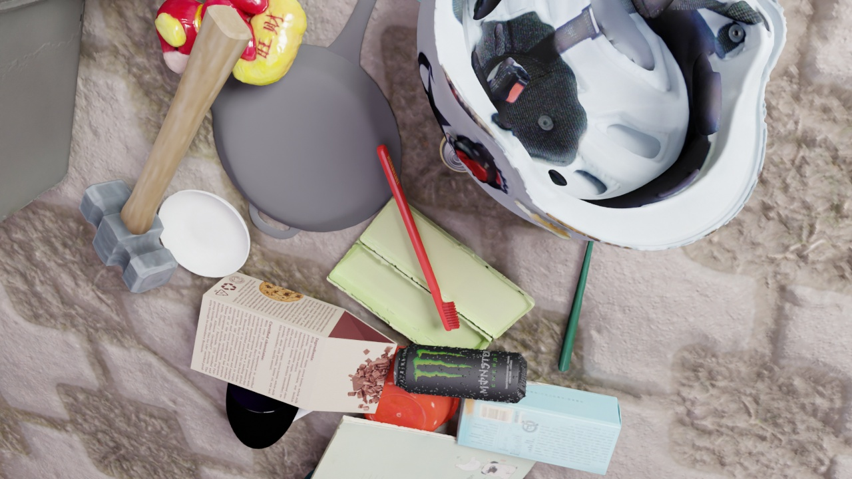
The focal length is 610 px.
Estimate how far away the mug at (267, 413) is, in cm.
73.9
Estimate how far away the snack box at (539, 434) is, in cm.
69.0
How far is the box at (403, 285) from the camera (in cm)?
64.8
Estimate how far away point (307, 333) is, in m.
0.643
